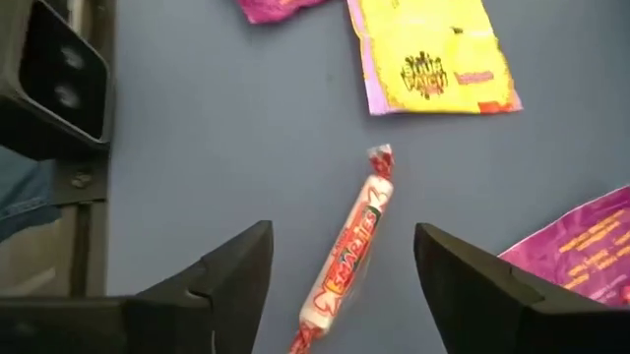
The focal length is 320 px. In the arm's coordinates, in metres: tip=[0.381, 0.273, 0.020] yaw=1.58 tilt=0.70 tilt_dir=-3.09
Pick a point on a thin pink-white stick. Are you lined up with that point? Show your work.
Thin pink-white stick: pixel (351, 252)
Where the gripper would land, going straight down: (345, 238)
Offset right in the image: about 0.002 m
Offset up in the image: about -0.005 m
Image right, in the arm's axes = (cos(yaw), sin(yaw)) = (cos(1.58), sin(1.58)) = (-0.009, 1.000)
Image up, in the arm's axes = (-sin(yaw), cos(yaw)) = (-1.000, -0.009)
Move = offset right * image right + offset up * image up = 0.002 * (-0.009, 1.000) + (-0.005) * (-1.000, -0.009) = (0.005, 0.002) m
Goal = tip + move = (0.381, 0.273) + (0.005, 0.002) = (0.386, 0.275) m
Length of the move = sqrt(0.005^2 + 0.002^2) = 0.005 m
Lined up (within 0.02 m)? 0.005 < 0.02, so yes
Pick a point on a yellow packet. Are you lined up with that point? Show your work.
Yellow packet: pixel (430, 54)
Where the gripper would land, going straight down: (345, 238)
Offset right in the image: about 0.044 m
Offset up in the image: about 0.092 m
Image right, in the arm's axes = (cos(yaw), sin(yaw)) = (cos(1.58), sin(1.58)) = (-0.009, 1.000)
Image up, in the arm's axes = (-sin(yaw), cos(yaw)) = (-1.000, -0.009)
Move = offset right * image right + offset up * image up = 0.044 * (-0.009, 1.000) + 0.092 * (-1.000, -0.009) = (-0.092, 0.043) m
Goal = tip + move = (0.381, 0.273) + (-0.092, 0.043) = (0.289, 0.316) m
Length of the move = sqrt((-0.092)^2 + 0.043^2) = 0.102 m
Lined up (within 0.02 m)? 0.102 >= 0.02, so no
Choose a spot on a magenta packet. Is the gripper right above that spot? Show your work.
Magenta packet: pixel (581, 245)
Where the gripper would land, going straight down: (345, 238)
Offset right in the image: about 0.098 m
Offset up in the image: about -0.001 m
Image right, in the arm's axes = (cos(yaw), sin(yaw)) = (cos(1.58), sin(1.58)) = (-0.009, 1.000)
Image up, in the arm's axes = (-sin(yaw), cos(yaw)) = (-1.000, -0.009)
Move = offset right * image right + offset up * image up = 0.098 * (-0.009, 1.000) + (-0.001) * (-1.000, -0.009) = (0.000, 0.098) m
Goal = tip + move = (0.381, 0.273) + (0.000, 0.098) = (0.381, 0.371) m
Length of the move = sqrt(0.000^2 + 0.098^2) = 0.098 m
Lined up (within 0.02 m)? 0.098 >= 0.02, so no
